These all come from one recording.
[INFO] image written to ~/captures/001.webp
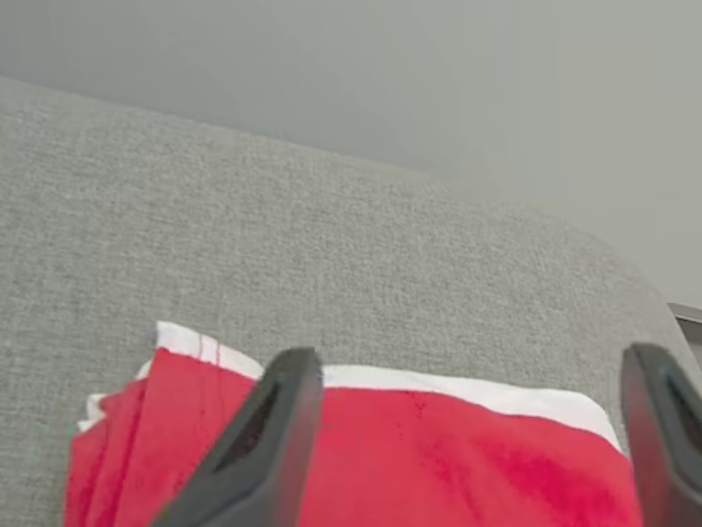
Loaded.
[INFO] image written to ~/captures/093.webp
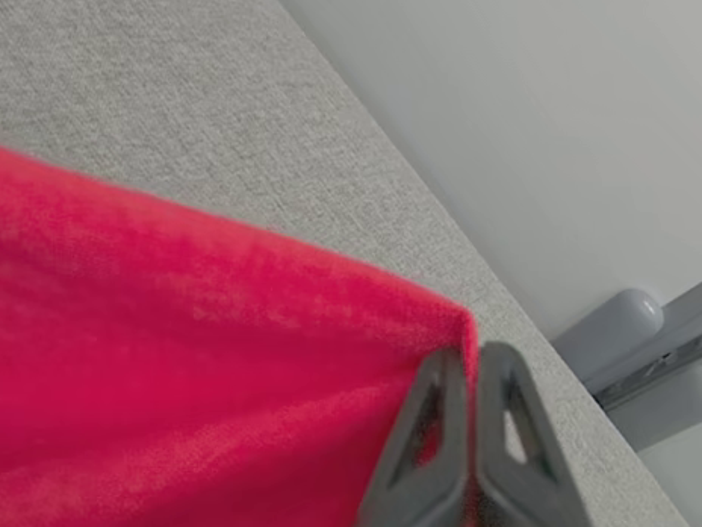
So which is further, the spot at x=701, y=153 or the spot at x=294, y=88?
The spot at x=701, y=153

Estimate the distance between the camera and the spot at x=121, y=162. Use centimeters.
About 21.8 centimeters

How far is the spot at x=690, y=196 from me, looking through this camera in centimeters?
About 43.9 centimeters

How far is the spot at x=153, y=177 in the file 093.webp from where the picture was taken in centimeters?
About 22.1 centimeters

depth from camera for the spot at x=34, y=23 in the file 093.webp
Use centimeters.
About 22.7 centimeters

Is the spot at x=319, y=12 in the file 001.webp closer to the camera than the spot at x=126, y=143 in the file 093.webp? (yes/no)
No

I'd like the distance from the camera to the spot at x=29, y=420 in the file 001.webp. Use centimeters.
About 20.7 centimeters

